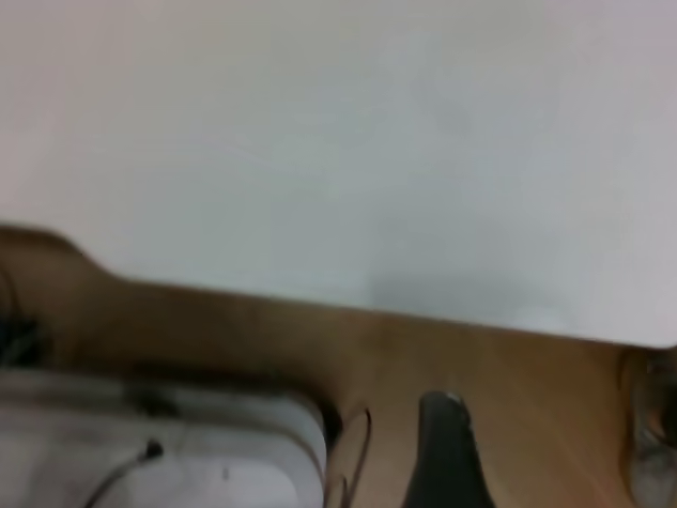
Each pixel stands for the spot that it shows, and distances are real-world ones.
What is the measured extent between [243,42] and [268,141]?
68 millimetres

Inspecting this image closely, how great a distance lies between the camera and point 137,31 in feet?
1.434

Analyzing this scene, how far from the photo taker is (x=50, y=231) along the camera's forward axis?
0.448 meters

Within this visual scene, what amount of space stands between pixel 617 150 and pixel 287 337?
543 millimetres

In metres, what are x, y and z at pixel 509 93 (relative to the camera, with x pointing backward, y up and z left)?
(-0.439, 0.107, -0.114)

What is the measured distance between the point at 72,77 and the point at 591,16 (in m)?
0.348

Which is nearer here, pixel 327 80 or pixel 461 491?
pixel 461 491

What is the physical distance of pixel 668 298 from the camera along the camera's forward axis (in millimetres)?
441

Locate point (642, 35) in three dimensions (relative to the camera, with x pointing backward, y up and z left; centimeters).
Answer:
(-43.8, 14.5, -20.1)

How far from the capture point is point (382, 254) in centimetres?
44.0

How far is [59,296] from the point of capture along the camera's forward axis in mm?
888

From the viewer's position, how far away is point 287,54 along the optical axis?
0.438 m

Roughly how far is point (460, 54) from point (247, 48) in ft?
0.466

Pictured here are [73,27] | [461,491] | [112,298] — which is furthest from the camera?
[112,298]

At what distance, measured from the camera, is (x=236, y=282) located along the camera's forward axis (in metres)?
0.440

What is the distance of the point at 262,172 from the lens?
1.442 ft

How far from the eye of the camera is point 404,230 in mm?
440

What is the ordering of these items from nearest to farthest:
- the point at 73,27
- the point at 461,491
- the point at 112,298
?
the point at 461,491 → the point at 73,27 → the point at 112,298

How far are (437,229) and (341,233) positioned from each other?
0.065 metres

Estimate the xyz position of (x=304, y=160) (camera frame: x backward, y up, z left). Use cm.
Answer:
(-43.9, 6.3, 2.3)

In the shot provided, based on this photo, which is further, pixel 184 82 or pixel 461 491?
pixel 184 82

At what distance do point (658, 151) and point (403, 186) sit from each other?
17.0 cm

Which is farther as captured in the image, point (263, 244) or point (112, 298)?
point (112, 298)
